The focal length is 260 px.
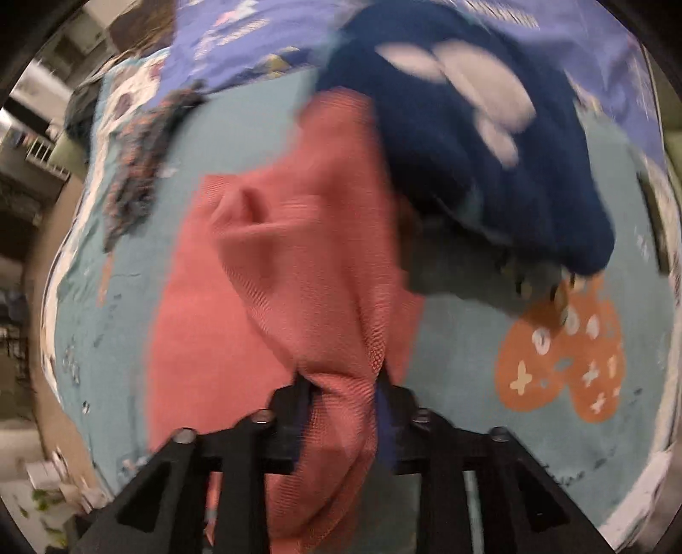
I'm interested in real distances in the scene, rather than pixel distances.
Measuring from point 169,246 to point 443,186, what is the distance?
0.24m

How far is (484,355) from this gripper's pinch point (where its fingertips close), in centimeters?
9.2

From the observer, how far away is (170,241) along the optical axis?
0.22 metres

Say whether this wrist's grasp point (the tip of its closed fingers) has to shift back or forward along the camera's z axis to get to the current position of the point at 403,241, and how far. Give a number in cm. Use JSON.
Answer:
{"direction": "forward", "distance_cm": 4.3}

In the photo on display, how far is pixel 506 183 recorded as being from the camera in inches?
3.94

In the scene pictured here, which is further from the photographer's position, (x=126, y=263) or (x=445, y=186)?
(x=126, y=263)

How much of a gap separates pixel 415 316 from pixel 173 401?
6.63 inches

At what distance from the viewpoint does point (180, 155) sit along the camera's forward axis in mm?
249

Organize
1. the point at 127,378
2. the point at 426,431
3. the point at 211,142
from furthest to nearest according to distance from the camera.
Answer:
the point at 211,142 → the point at 127,378 → the point at 426,431

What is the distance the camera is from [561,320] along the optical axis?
0.14 metres

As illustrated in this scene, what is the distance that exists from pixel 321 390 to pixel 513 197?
0.13 metres

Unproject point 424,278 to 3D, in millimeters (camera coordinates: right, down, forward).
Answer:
(53, -14, 164)

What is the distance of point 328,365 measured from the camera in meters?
0.10

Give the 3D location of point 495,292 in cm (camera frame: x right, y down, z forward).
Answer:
(10.2, -0.5, 15.4)

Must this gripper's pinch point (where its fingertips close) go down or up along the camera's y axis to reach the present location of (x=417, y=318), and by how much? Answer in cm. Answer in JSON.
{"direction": "up", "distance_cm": 2.5}

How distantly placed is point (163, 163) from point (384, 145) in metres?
0.31

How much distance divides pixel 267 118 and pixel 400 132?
0.21 metres

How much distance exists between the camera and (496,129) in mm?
96

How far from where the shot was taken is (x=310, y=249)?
90 mm

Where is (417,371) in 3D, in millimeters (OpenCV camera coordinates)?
(47, 45, 155)

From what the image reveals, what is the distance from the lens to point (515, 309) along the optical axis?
150mm

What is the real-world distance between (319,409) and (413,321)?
0.09m

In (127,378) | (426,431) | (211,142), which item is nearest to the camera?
(426,431)

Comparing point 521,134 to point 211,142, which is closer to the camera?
point 521,134

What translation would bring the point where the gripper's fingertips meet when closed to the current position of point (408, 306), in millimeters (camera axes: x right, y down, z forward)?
(40, -33, 31)

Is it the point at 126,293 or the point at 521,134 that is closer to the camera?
the point at 521,134

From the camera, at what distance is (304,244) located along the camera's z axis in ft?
0.29
